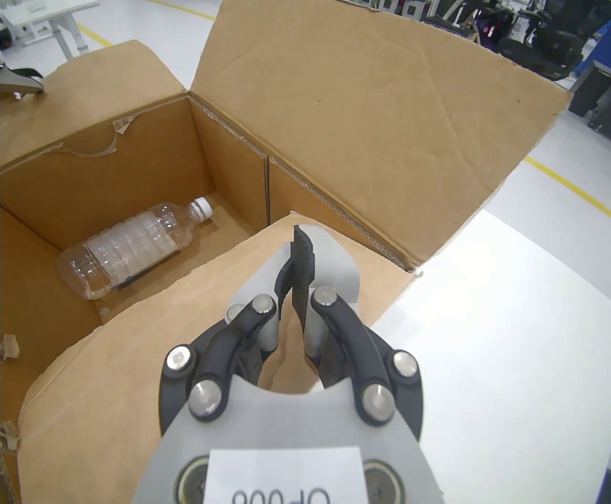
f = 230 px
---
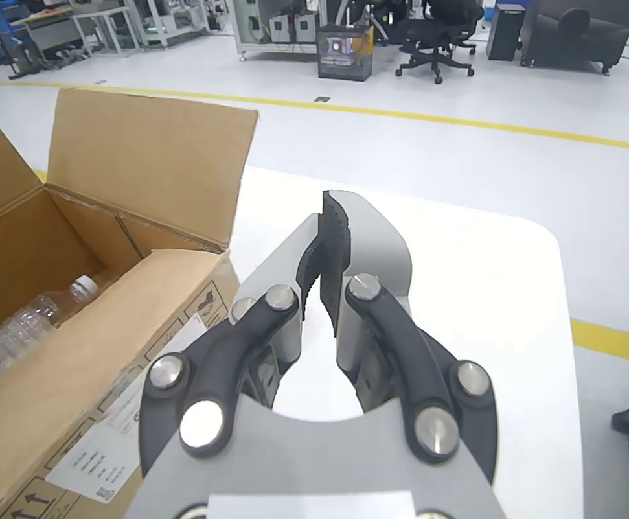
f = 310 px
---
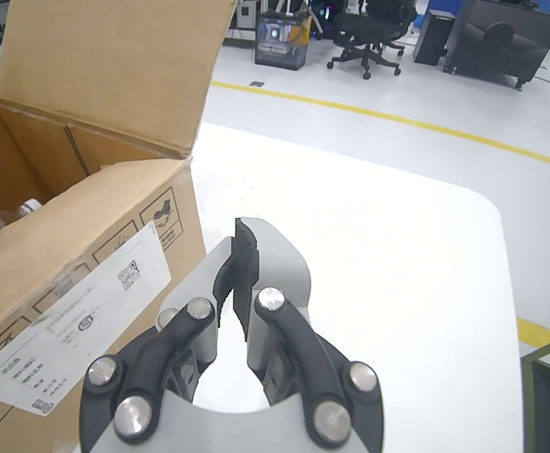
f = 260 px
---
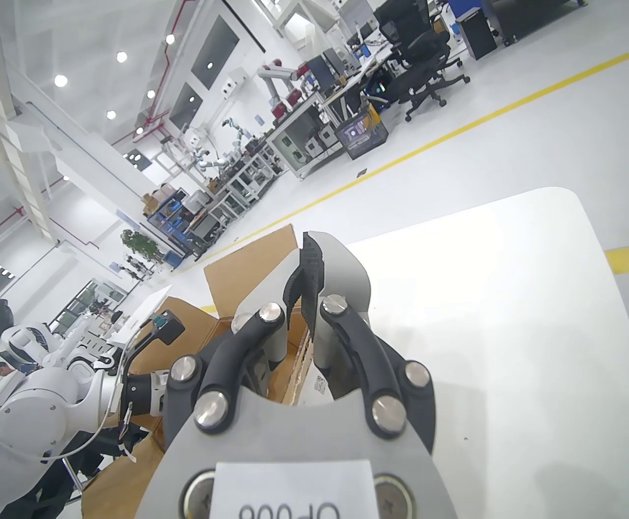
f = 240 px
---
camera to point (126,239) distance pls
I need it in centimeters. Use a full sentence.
The z-distance from the camera to point (126,239) is 519.1 cm.

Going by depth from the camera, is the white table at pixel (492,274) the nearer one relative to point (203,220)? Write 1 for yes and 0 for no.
1

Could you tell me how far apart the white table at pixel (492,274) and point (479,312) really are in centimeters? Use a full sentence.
The white table at pixel (492,274) and point (479,312) sit about 6.6 cm from each other.

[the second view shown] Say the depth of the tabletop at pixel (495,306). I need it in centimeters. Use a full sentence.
Along the camera's viewing axis, the tabletop at pixel (495,306) is 38.7 cm out.

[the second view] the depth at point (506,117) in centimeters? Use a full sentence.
From the lens, point (506,117) is about 195.1 cm away.

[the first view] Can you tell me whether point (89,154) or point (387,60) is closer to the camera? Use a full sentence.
Looking at point (89,154) and point (387,60), the camera sits closer to point (387,60).

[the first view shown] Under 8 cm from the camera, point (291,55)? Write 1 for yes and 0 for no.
0

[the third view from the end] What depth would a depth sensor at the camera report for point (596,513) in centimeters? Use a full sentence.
The z-distance from the camera to point (596,513) is 70.2 cm.

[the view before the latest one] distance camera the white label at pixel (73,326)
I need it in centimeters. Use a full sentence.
In camera coordinates, the white label at pixel (73,326) has a depth of 14.2 cm.

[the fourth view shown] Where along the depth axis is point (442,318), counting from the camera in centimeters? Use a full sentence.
Point (442,318) is at a depth of 35.9 cm.

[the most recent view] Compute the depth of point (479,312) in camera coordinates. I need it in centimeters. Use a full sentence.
Along the camera's viewing axis, point (479,312) is 32.8 cm out.

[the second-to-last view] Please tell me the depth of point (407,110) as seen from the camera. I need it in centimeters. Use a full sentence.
Point (407,110) is at a depth of 215.8 cm.

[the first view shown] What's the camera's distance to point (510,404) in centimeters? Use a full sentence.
Point (510,404) appears at a camera distance of 24.3 cm.

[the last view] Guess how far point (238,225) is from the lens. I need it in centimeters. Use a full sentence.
Point (238,225) is at a depth of 471.8 cm.

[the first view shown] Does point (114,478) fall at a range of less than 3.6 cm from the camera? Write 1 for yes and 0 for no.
0

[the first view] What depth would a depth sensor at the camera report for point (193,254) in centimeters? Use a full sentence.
Measured from the camera, point (193,254) is 31.9 cm away.

